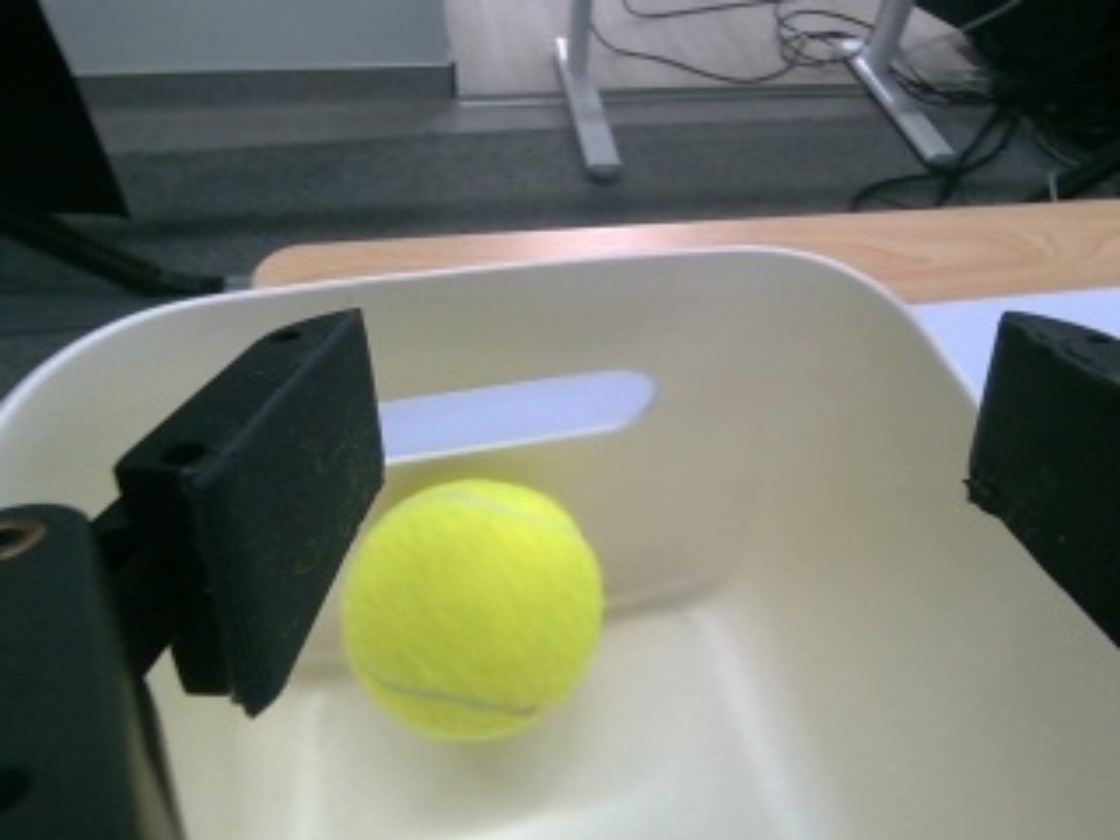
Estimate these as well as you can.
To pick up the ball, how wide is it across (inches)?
I'd say 2.7 in.
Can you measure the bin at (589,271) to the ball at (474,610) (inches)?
Roughly 3.5 in in a straight line.
